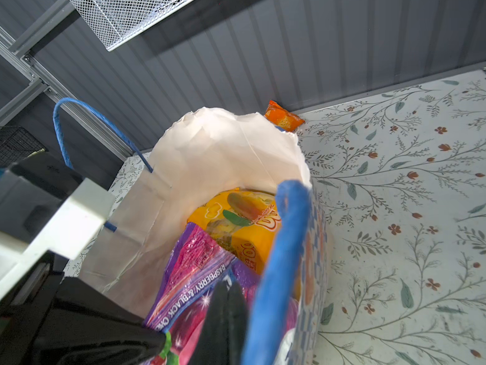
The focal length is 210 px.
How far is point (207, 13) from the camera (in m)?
0.49
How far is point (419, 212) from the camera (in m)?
0.34
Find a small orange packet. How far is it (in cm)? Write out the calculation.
Location: (286, 119)
Endpoints: (267, 108), (297, 127)
Size in pixels = √((297 - 267)² + (127 - 108)²) = 36 px
Real size ≈ 9.7 cm
Distance = focal length × real size / size in pixels = 210 × 9.7 / 36 = 56.6 cm
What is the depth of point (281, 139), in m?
0.21
